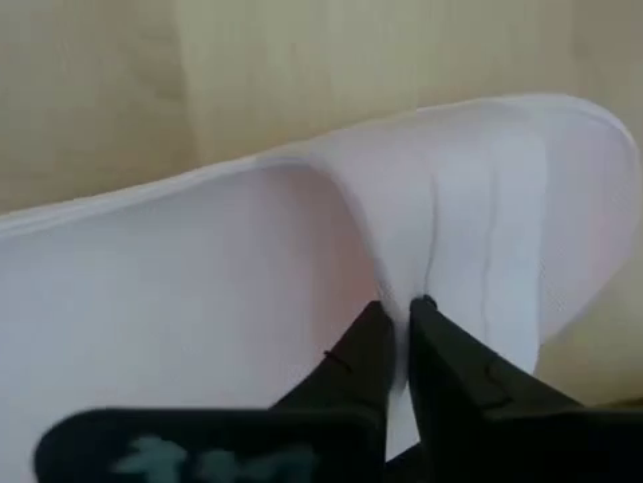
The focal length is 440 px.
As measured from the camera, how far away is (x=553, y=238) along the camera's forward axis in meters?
0.17

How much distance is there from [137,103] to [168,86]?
1.2cm

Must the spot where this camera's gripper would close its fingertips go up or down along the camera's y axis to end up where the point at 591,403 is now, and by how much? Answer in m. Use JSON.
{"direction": "down", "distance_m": 0.062}

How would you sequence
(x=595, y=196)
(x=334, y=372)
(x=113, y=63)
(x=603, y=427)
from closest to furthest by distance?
(x=603, y=427) → (x=334, y=372) → (x=113, y=63) → (x=595, y=196)

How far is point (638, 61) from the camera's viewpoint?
16.4cm

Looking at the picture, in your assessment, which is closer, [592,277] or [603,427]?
[603,427]

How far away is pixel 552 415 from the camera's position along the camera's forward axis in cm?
3.8

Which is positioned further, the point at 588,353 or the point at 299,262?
the point at 588,353

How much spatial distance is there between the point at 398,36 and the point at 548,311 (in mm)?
130

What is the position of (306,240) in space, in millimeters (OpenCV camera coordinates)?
(-5, 0, 155)

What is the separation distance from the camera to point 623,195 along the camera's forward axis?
0.17m

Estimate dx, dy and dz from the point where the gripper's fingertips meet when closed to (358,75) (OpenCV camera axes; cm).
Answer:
(-0.6, -7.8, 4.5)

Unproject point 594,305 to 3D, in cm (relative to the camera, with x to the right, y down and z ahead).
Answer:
(12.7, 3.0, 19.0)

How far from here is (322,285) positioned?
16.0 cm

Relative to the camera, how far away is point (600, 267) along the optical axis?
183 mm

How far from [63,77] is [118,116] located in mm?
19

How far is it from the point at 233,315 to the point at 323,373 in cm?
10.1

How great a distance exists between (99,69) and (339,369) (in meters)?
0.13

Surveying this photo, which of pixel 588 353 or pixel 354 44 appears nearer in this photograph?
pixel 354 44

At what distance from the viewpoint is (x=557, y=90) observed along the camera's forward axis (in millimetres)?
163

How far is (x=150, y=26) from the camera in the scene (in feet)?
0.46

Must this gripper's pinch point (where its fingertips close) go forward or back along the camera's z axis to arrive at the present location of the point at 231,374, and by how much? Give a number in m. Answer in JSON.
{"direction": "forward", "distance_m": 0.060}

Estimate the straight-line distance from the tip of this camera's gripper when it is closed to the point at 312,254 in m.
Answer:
0.06

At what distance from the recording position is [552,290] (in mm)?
179

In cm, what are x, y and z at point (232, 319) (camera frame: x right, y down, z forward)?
(-3.3, 2.9, 16.3)

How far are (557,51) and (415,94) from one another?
0.195 feet

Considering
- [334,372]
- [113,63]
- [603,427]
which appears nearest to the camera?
[603,427]
